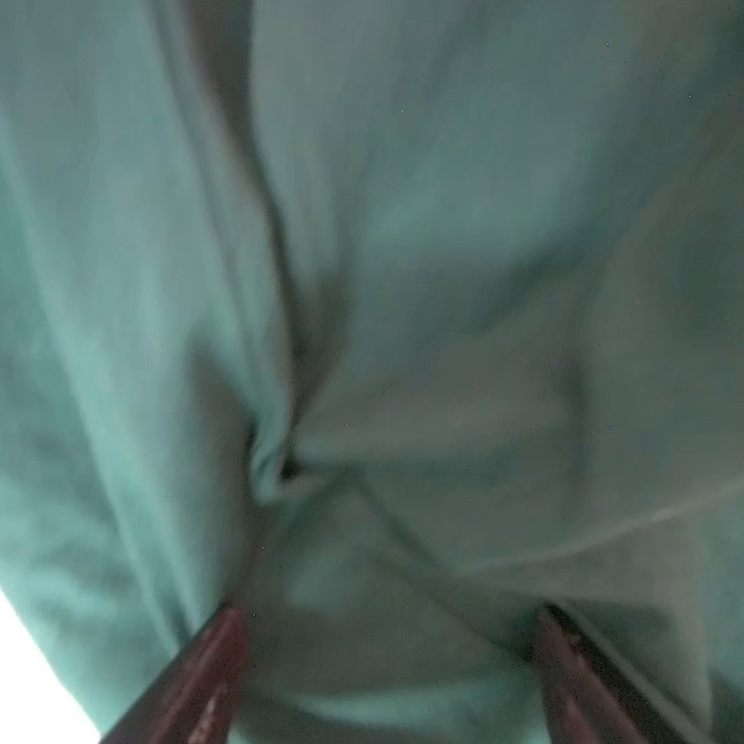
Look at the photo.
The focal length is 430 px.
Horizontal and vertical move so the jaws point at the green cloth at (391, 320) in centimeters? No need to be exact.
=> 0 cm to the right and 6 cm up
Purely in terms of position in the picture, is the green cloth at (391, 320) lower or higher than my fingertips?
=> higher
